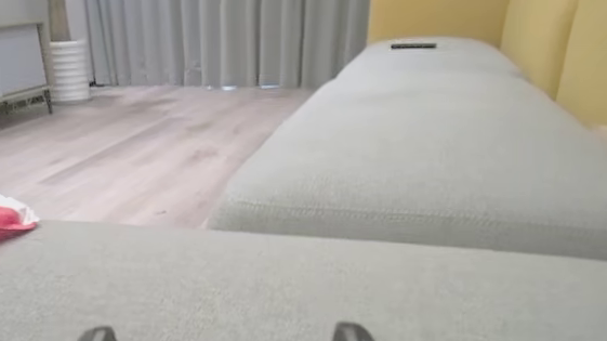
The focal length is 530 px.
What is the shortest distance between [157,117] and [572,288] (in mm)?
2830

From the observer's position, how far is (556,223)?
0.624 m

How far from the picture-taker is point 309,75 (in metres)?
4.010

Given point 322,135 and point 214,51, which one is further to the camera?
point 214,51

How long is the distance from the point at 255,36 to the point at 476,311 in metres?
3.836

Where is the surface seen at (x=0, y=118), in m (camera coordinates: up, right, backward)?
(0.328, -1.764, -3.030)

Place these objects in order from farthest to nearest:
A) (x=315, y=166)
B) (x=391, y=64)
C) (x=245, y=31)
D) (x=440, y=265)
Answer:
(x=245, y=31)
(x=391, y=64)
(x=315, y=166)
(x=440, y=265)

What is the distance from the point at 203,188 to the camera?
1819 millimetres

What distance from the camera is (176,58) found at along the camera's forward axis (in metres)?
4.139

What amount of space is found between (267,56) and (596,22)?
2.871m

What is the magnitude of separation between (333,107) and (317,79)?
116.29 inches

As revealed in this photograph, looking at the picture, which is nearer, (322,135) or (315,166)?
(315,166)

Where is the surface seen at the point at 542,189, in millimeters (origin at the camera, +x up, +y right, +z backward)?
(-27, 273, -673)

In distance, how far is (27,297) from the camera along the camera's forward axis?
13.00 inches

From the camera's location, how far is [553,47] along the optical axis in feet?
5.477

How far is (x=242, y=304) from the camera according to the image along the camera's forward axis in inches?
12.89

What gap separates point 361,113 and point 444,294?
2.196 ft

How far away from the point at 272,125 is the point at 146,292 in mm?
2479

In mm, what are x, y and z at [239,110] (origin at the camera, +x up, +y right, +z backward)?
(331, -368, -3159)

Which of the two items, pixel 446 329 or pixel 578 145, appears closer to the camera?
pixel 446 329

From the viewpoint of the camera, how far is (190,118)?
9.813 feet

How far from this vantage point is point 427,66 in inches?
62.95

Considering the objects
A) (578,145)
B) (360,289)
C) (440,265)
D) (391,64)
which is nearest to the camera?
(360,289)
